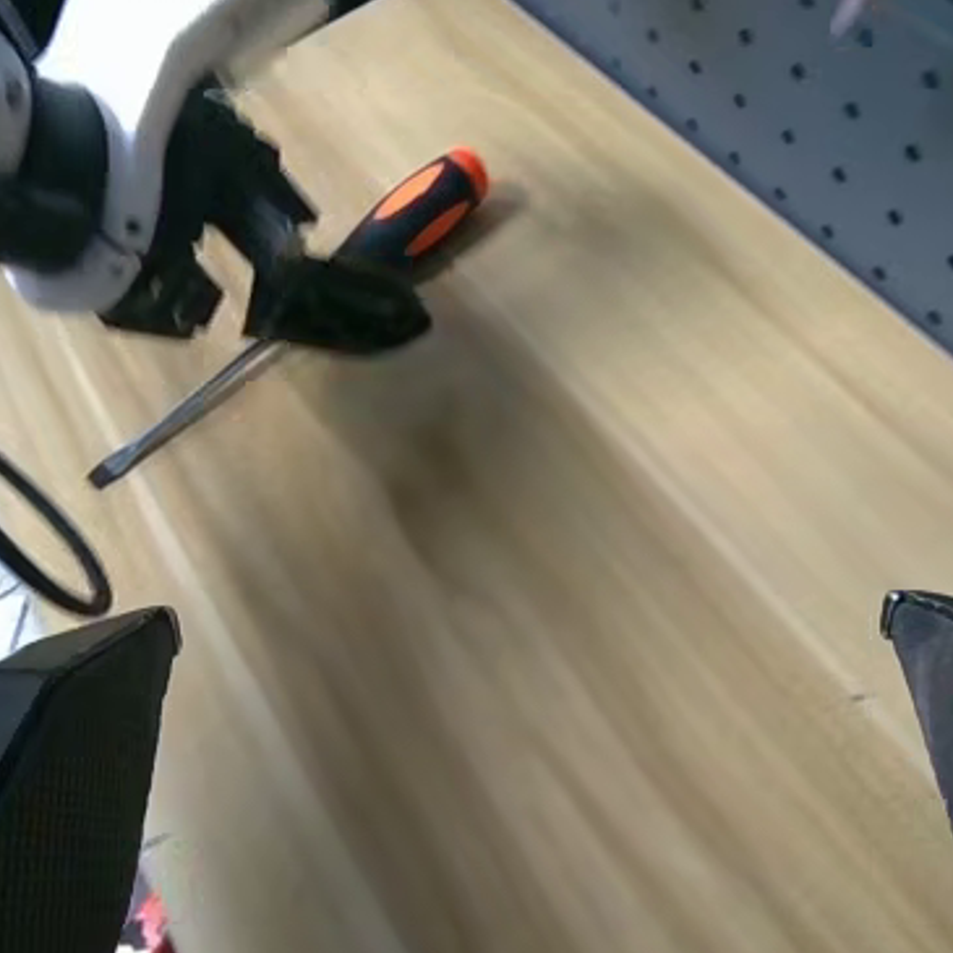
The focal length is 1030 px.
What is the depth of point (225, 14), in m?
0.25
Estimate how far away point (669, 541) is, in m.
0.31
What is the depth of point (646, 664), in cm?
29.3
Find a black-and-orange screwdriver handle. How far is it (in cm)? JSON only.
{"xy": [411, 223], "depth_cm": 36.9}
